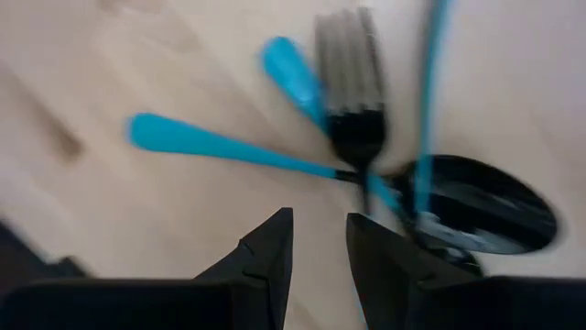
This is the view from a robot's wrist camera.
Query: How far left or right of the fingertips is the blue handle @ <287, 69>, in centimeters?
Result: 1.4 centimeters to the left.
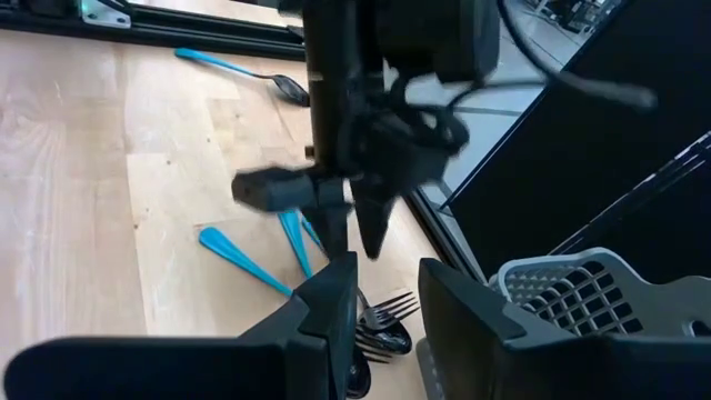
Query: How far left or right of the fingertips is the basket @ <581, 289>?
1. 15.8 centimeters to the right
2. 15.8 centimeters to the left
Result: 1
